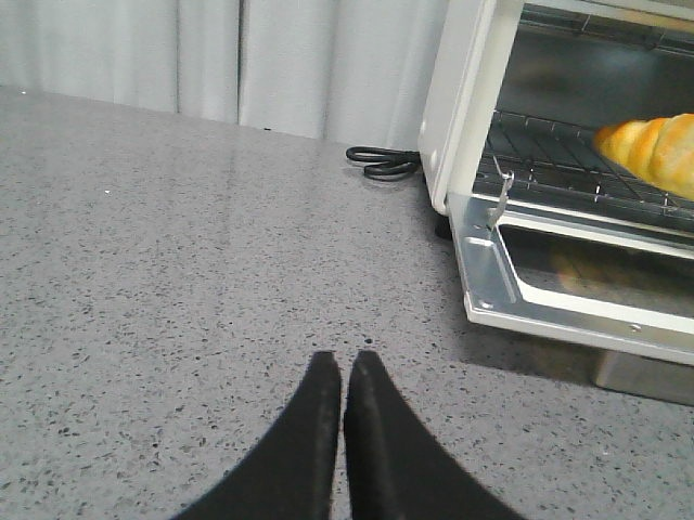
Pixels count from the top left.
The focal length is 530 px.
Is it pixel <261, 241> or pixel <42, 441> that's farther from the camera?
Answer:
pixel <261, 241>
From where this photo was taken, how far away is pixel <447, 219>?
Answer:
about 41.7 centimetres
Out of pixel <440, 317> and pixel <47, 180>, which one is the farther away?
Answer:
pixel <47, 180>
What is the distance between the camera and pixel <38, 174>?
Answer:
about 41.4 centimetres
Calculate the distance from pixel <447, 219> to pixel <38, 174>.
Answer:
about 31.6 centimetres
